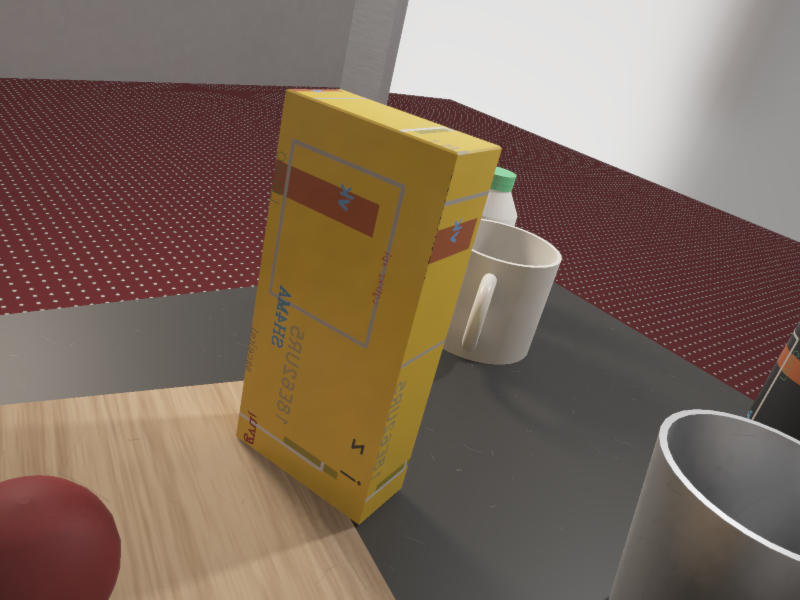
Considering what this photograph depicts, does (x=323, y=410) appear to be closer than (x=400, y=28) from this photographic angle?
Yes

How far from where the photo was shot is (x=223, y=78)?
14.576ft

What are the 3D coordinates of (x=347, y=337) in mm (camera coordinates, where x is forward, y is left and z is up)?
(283, 23, -16)

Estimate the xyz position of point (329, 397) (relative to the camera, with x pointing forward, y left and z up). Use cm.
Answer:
(29.8, 3.2, -4.5)

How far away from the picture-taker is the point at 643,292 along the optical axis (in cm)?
263.1

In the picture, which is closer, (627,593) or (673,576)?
(673,576)

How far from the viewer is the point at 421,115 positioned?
5.122 m

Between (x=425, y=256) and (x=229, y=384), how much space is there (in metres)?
0.187

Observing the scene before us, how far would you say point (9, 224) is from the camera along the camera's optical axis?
191.8cm

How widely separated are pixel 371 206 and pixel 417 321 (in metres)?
0.050

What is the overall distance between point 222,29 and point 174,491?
4510mm

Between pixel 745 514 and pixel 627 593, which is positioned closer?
pixel 627 593

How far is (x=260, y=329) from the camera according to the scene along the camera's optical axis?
1.026 ft

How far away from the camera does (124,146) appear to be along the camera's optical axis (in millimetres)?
2796

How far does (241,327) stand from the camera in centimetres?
44.7

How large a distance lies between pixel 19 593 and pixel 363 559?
0.141 m

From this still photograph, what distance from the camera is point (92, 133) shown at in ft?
9.370
